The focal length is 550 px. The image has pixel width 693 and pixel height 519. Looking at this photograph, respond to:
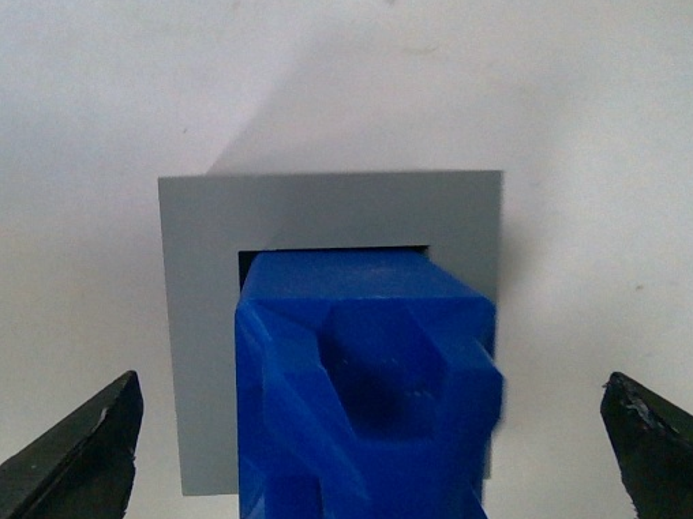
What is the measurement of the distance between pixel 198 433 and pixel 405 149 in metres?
0.138

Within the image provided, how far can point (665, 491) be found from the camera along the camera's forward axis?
3.42 inches

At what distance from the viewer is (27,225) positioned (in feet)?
0.694

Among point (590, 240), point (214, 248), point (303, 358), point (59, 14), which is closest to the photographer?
point (303, 358)

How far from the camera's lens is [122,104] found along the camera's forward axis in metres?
0.210

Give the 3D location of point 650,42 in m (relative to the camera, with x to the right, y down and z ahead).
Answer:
(0.127, -0.091, 0.233)

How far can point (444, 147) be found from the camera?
0.744 feet

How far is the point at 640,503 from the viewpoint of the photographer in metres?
0.093

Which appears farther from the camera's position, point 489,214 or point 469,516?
point 489,214

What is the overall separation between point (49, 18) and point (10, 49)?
0.064 ft

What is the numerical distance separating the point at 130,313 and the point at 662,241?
233 mm

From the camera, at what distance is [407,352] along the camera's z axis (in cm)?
8.9

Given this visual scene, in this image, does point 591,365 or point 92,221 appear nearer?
point 92,221

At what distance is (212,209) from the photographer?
137mm

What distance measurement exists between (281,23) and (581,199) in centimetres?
14.5

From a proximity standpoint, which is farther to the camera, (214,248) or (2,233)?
(2,233)

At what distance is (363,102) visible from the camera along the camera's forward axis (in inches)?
8.68

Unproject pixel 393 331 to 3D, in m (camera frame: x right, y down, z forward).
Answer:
(0.008, 0.012, 0.089)

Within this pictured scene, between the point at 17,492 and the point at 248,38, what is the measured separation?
0.187 meters

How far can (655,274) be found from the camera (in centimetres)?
24.9

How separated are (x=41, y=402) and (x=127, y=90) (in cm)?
13.5

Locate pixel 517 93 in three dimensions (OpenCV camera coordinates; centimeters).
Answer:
(7.0, -6.9, 22.8)

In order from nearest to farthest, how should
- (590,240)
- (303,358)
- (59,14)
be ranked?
(303,358) → (59,14) → (590,240)
